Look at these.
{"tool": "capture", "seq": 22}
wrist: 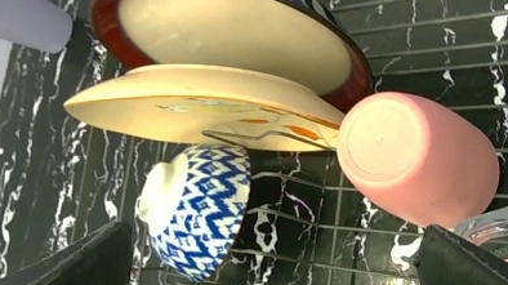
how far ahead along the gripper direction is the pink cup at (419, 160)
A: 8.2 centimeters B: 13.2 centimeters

A: 8.2 centimeters

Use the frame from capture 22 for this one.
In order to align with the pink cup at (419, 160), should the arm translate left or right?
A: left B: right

B: right

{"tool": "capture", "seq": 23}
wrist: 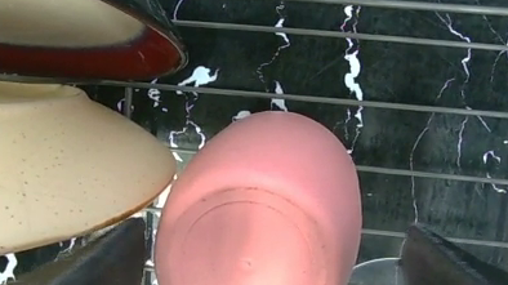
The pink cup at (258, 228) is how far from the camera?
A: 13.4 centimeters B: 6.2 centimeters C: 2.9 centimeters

A: 13.4 centimeters

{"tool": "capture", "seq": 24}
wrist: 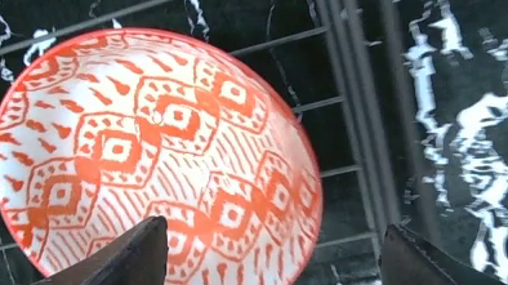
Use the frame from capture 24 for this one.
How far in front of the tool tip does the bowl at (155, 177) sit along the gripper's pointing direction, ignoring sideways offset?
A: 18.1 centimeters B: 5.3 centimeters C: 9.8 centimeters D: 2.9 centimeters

B: 5.3 centimeters

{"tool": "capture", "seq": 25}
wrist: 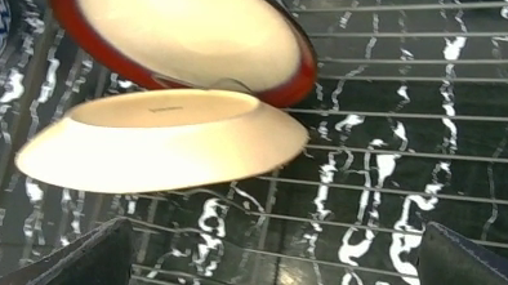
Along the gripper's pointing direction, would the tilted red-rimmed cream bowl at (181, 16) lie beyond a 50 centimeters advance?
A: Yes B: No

B: No

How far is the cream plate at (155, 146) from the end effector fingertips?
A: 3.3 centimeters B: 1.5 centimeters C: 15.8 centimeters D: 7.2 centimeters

C: 15.8 centimeters

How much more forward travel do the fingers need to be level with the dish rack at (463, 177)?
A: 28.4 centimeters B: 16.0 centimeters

B: 16.0 centimeters

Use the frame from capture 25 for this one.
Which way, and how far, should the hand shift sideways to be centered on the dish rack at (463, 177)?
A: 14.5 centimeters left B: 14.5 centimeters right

B: 14.5 centimeters right

